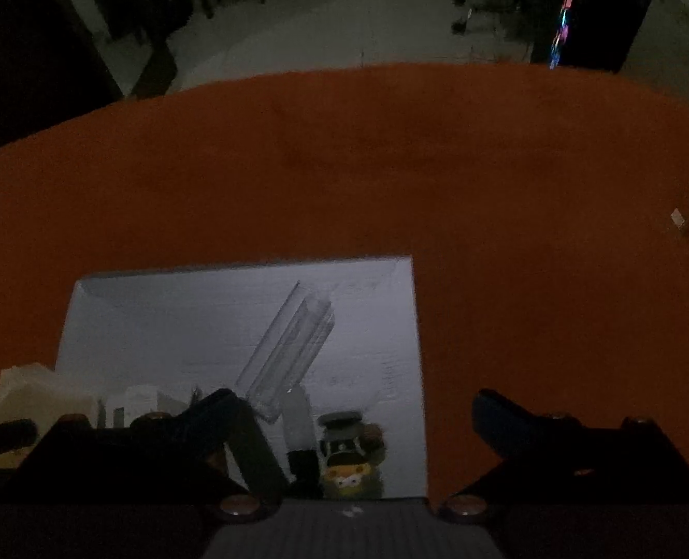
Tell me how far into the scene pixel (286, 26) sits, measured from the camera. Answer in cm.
That's 150.5 centimetres.
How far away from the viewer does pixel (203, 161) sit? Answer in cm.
Roughly 44.8 centimetres from the viewpoint.
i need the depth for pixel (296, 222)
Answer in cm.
I'd estimate 38.7 centimetres.
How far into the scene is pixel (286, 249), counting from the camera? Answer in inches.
That's 14.7 inches.
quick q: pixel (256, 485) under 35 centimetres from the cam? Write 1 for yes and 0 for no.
1
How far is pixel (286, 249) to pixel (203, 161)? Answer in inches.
I'd say 7.2 inches.
